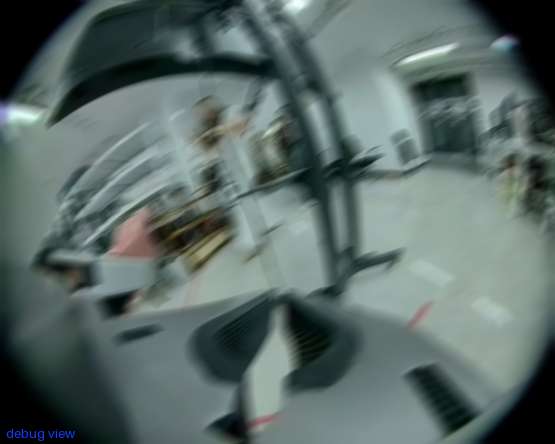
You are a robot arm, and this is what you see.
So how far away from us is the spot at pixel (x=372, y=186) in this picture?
The depth of the spot at pixel (x=372, y=186) is 2.02 meters.
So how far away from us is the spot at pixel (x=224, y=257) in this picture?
The camera sees the spot at pixel (x=224, y=257) at a depth of 1.36 meters.
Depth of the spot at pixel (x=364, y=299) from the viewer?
The depth at the spot at pixel (x=364, y=299) is 0.53 meters.
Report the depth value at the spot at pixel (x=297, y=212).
The z-distance from the camera to the spot at pixel (x=297, y=212) is 1.96 meters.
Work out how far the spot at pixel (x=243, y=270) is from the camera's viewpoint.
In this image, the depth of the spot at pixel (x=243, y=270) is roughly 1.07 meters.
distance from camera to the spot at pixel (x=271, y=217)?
The spot at pixel (x=271, y=217) lies at roughly 1.52 meters from the camera.
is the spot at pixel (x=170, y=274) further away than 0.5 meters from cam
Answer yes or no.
yes
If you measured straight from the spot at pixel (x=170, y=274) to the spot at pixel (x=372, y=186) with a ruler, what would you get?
The spot at pixel (x=170, y=274) and the spot at pixel (x=372, y=186) are 3.16 meters apart.
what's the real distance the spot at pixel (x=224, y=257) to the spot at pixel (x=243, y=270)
A straight line from the spot at pixel (x=224, y=257) to the spot at pixel (x=243, y=270) would be 0.41 meters long.
